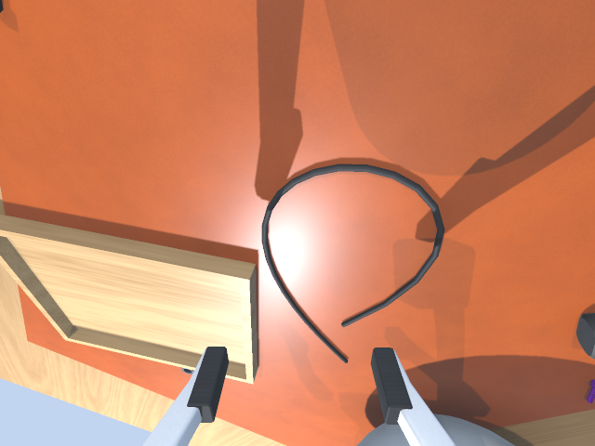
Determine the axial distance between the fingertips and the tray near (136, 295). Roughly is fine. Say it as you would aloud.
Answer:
seven centimetres
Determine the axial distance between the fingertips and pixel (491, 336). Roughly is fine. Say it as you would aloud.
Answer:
three centimetres
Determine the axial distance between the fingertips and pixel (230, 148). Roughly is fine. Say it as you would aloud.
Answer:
four centimetres
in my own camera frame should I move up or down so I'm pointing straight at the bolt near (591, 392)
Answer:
down
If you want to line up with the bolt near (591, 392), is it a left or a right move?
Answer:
right
